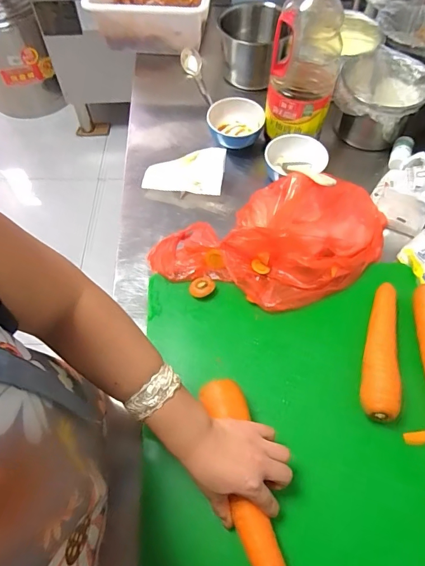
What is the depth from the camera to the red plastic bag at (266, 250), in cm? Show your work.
Edge pixels: (173, 281), (359, 186)
Actual span across the view ≈ 32.6 cm
Span in the image = √((359 - 173)² + (281 - 186)²) = 209 px
Focal length ≈ 410 px
Depth = focal length × actual span / span in the image = 410 × 32.6 / 209 = 64.0 cm
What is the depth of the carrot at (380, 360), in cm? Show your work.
Edge pixels: (382, 282), (381, 420)
Actual span across the view ≈ 18.4 cm
Span in the image = √((382 - 381)² + (420 - 282)²) = 138 px
Depth = focal length × actual span / span in the image = 410 × 18.4 / 138 = 54.7 cm
